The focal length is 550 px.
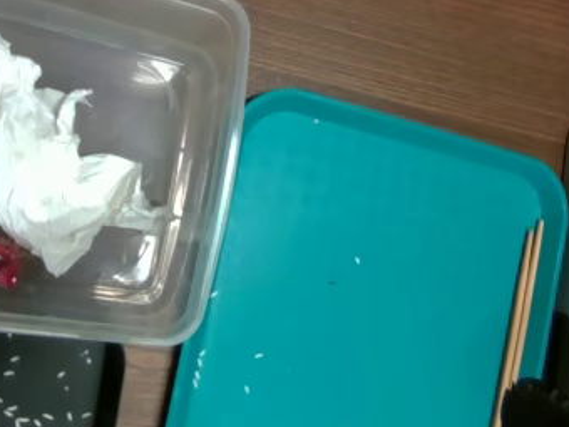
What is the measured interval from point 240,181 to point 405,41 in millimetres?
179

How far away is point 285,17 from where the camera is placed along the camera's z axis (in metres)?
0.40

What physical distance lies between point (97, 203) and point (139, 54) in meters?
0.11

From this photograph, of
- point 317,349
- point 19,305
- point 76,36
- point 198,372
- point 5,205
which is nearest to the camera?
point 5,205

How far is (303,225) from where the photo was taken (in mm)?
405

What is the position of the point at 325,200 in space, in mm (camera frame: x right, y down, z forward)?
(30, -10, 410)

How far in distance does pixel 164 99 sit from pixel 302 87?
10.3cm

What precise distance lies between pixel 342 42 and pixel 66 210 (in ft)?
0.79

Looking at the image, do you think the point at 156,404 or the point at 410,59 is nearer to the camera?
the point at 156,404

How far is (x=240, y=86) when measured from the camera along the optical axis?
28.5 cm

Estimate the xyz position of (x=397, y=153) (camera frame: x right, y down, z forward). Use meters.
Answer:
(0.087, -0.047, 0.431)

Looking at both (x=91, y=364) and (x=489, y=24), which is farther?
(x=489, y=24)

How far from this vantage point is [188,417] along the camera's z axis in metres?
0.38

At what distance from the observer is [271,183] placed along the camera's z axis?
1.301 ft

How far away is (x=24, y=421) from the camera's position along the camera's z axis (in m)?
0.34

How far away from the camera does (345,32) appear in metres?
0.42

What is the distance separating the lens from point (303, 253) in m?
0.41

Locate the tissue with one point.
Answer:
(27,156)
